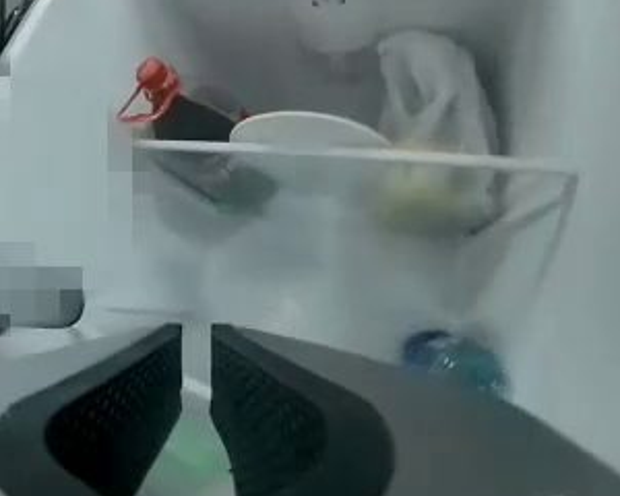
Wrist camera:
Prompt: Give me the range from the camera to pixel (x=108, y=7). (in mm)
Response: approximately 214 mm

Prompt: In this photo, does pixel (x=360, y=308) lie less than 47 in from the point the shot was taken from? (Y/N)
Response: Y

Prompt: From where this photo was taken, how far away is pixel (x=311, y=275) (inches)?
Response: approximately 20.5 in

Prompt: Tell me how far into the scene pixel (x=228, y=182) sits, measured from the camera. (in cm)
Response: approximately 39.6 cm

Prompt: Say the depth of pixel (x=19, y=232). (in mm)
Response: approximately 187 mm

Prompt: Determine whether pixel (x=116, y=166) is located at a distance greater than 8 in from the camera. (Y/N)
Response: Y

